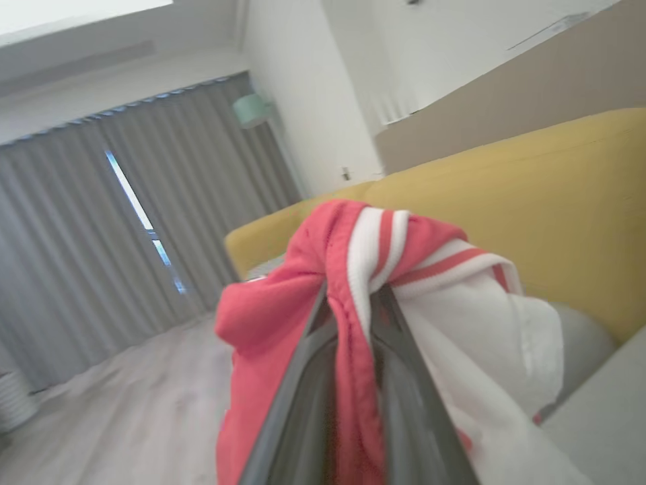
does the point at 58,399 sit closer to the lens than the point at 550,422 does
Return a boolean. False
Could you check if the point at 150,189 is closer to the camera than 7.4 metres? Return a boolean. True
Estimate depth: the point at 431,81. Relative to the camera, the point at 431,81 sits at a depth of 1.57 metres.
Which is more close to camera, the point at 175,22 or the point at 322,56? Weighing the point at 175,22 against the point at 322,56 for camera distance, the nearer is the point at 322,56.
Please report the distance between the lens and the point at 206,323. In camera coordinates, the point at 206,323 has a depth of 2.93 metres.
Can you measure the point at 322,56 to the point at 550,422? A straight line from the point at 322,56 to the point at 550,422 would be 2.02 metres long.
